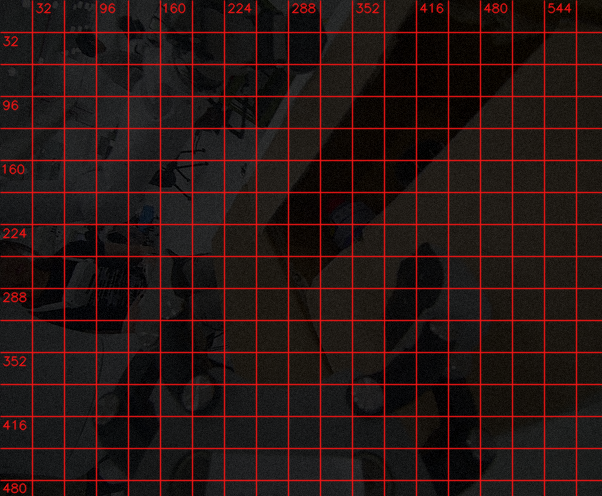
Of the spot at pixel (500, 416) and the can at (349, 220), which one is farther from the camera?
The can at (349, 220).
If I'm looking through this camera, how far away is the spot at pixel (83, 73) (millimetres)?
4196mm.
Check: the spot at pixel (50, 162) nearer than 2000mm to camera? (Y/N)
N.
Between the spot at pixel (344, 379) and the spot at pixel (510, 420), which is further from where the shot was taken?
The spot at pixel (510, 420).
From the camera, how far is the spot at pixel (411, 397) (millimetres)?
56mm.
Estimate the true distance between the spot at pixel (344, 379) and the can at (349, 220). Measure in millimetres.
240mm.
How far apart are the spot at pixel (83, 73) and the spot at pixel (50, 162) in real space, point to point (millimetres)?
1969mm.
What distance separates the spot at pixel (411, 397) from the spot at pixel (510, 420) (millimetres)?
72mm.
